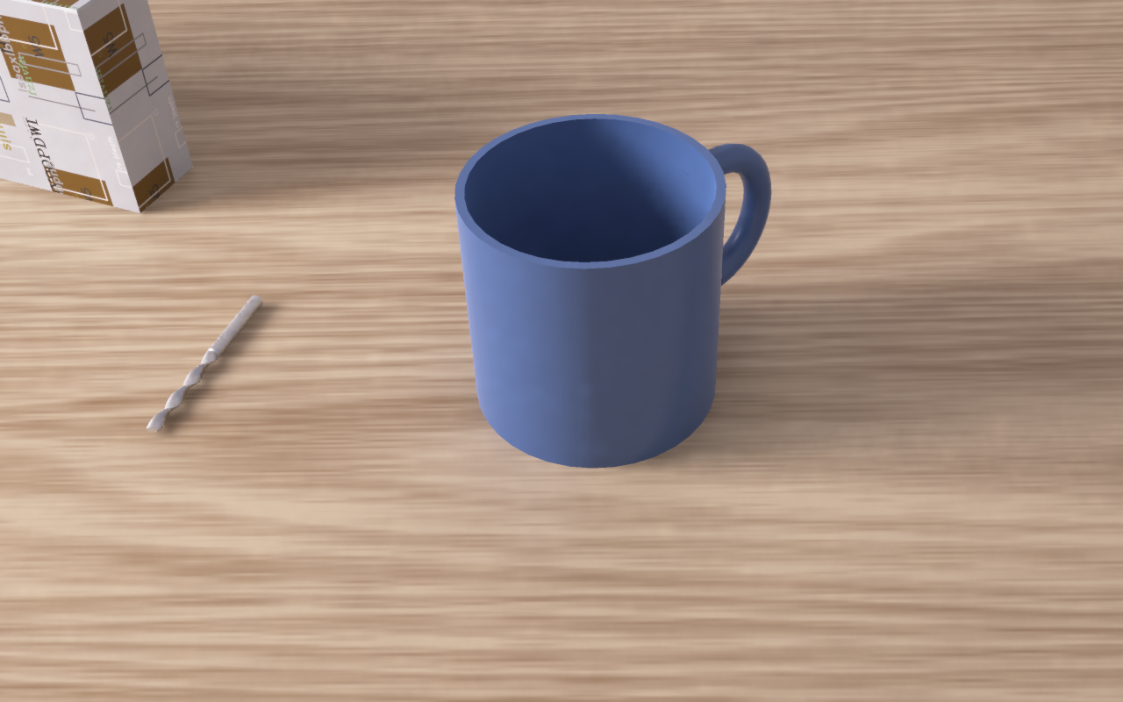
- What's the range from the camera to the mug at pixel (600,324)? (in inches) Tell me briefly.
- About 15.1 inches from the camera.
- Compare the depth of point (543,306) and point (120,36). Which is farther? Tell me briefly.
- It's point (120,36).
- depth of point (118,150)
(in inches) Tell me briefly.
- Around 20.6 inches.
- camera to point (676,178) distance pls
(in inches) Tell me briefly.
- I'd say 16.9 inches.
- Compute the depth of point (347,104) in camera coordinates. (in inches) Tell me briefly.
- The depth is 23.8 inches.
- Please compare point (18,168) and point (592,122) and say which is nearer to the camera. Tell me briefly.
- Point (592,122) is closer to the camera.
